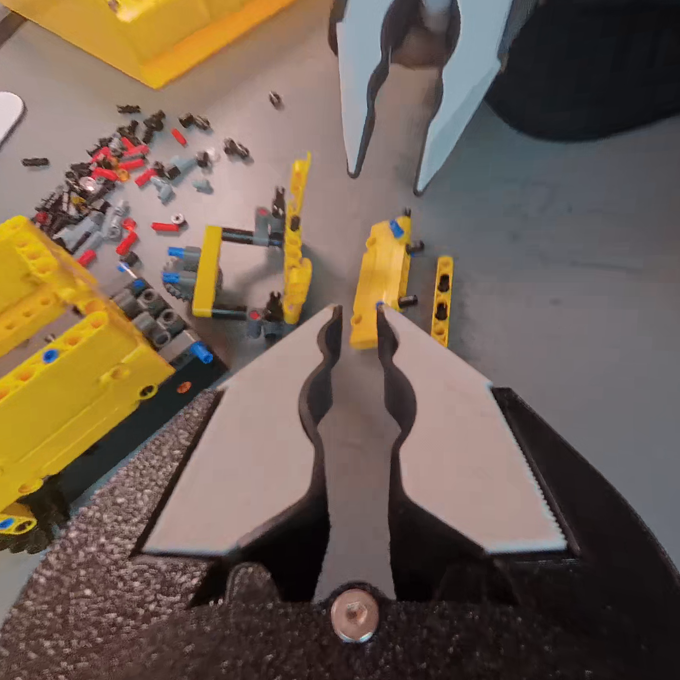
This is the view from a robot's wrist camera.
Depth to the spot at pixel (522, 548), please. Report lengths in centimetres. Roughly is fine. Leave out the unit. 6
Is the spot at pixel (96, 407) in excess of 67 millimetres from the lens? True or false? true
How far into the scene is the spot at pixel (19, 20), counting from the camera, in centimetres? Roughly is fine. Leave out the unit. 43
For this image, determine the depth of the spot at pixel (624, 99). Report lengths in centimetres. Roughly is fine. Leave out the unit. 23
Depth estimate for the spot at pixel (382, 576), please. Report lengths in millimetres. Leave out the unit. 150
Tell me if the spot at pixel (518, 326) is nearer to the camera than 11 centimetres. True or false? false
